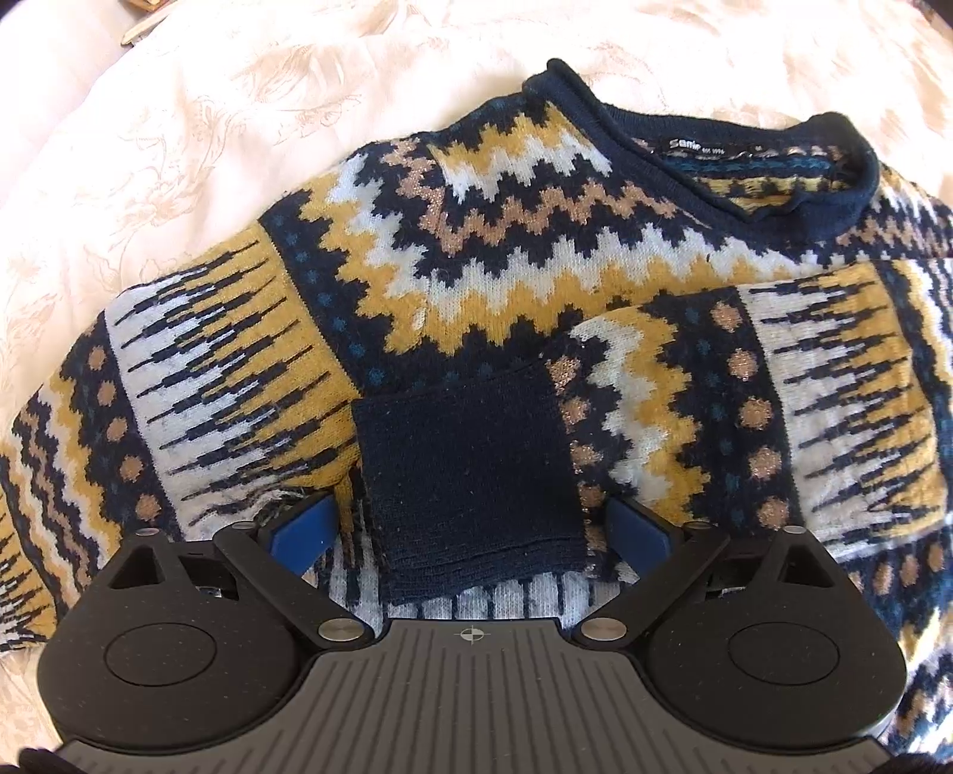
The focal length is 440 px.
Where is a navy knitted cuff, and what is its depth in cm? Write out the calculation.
Position in the image: (471, 477)
Opposite edges: (368, 505), (570, 465)
Span in pixels = sqrt((570 - 368)**2 + (505 - 465)**2) = 206 px
Physical span ~ 6.5 cm
Depth = focal length * physical span / span in pixels = 440 * 6.5 / 206 = 13.9 cm
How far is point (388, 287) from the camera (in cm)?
16.1
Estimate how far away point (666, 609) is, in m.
0.06
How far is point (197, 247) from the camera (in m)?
0.18
